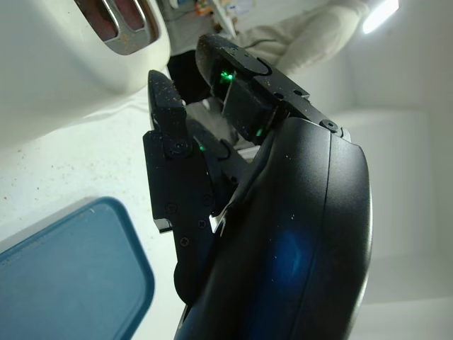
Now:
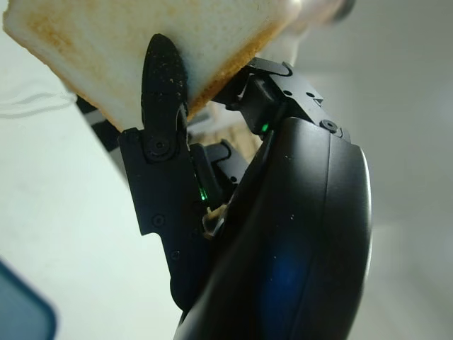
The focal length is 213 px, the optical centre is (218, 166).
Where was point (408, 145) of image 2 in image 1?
out of view
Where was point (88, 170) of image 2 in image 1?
hidden
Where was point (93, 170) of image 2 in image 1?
hidden
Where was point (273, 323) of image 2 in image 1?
on the gripper
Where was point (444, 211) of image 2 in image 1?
out of view
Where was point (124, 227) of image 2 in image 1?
hidden
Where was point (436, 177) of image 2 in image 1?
out of view
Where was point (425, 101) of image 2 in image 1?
out of view
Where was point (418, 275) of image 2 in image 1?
out of view
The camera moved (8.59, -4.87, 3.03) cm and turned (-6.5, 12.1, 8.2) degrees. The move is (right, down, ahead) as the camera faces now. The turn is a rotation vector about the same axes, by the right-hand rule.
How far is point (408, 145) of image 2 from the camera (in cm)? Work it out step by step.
Match in image 1: out of view, so can't triangulate
Depth by eye ≈ 75.1 cm
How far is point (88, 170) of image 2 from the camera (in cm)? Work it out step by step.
Match in image 1: hidden, so can't triangulate
Depth by eye ≈ 45.1 cm
